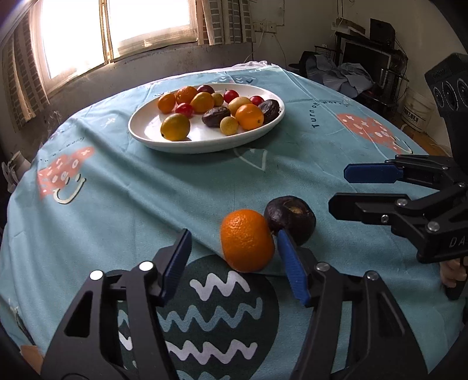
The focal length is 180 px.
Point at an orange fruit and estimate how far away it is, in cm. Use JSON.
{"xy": [247, 244], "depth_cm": 10.6}
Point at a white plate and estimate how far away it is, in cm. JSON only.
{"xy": [145, 123], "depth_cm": 26.8}
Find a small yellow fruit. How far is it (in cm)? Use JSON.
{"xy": [228, 126], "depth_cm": 23.0}
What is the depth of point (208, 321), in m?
0.098
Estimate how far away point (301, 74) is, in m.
1.026
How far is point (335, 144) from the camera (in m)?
0.225
